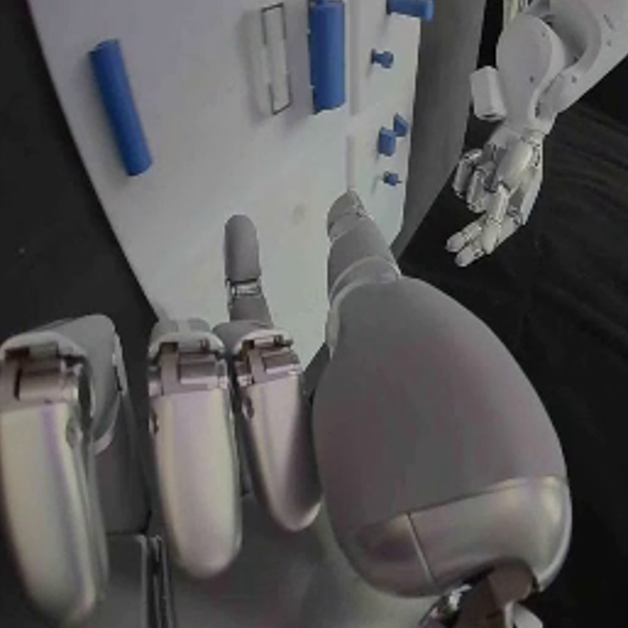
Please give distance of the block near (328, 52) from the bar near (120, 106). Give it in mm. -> 135 mm.
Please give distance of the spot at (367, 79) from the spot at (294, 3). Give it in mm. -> 117 mm.
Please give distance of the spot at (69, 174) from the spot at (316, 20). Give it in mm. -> 159 mm.
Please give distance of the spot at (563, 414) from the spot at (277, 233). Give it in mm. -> 875 mm.
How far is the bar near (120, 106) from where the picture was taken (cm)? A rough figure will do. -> 12 cm.
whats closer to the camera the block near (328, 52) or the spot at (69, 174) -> The spot at (69, 174).
